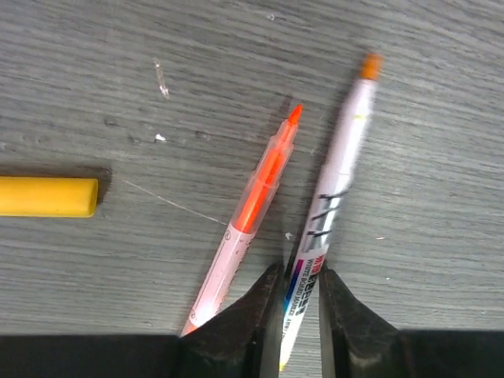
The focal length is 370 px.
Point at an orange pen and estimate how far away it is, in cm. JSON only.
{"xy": [263, 183], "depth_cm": 11.7}
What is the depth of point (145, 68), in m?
0.104
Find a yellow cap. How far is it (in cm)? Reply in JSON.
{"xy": [29, 197], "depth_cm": 11.0}
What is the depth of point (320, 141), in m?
0.122
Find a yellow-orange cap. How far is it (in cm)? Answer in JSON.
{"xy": [369, 71], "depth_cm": 11.1}
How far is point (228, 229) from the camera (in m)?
0.128
